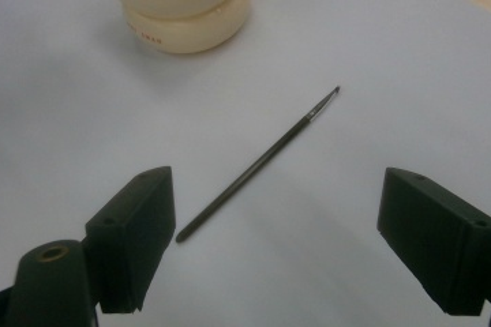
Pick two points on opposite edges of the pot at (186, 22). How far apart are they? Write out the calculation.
True span ≈ 8.4 cm
Opposite edges: (131, 27), (240, 27)
Span in pixels = 240 − 131 = 109 px
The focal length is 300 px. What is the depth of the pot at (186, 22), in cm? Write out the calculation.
Distance = focal length × true span ÷ span in pixels = 300 × 8.4 ÷ 109 = 23.1 cm
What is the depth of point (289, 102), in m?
0.217
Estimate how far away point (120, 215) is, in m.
0.069
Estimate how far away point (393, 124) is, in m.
0.205
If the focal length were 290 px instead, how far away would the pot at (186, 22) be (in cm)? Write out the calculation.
Distance = focal length × true span ÷ span in pixels = 290 × 8.4 ÷ 109 = 22.3 cm
